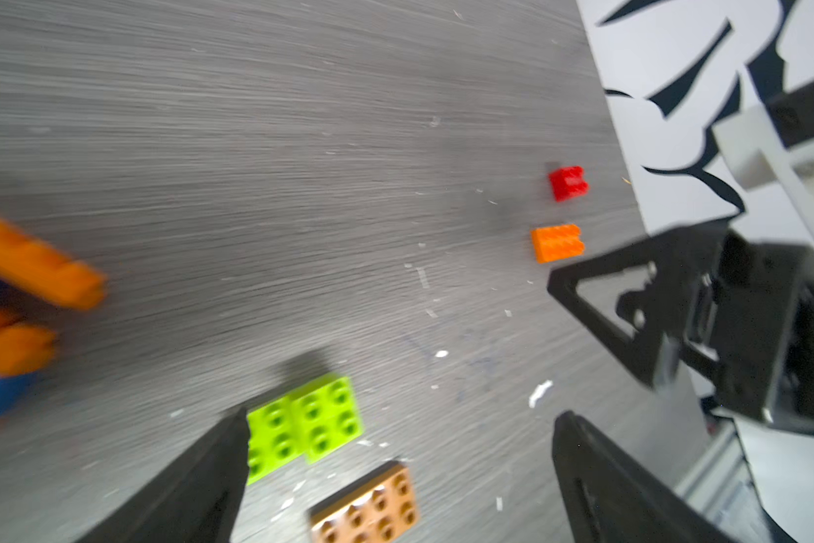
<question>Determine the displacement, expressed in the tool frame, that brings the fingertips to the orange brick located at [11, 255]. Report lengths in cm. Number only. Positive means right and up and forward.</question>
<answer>-15.2, 2.7, 5.4</answer>
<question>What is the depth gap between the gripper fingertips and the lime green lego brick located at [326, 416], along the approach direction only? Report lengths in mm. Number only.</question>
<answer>59</answer>
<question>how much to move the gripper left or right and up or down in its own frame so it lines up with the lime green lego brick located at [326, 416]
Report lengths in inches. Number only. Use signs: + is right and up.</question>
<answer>-1.4, -2.6</answer>
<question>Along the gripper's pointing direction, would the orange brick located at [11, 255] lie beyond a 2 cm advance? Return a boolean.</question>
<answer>true</answer>
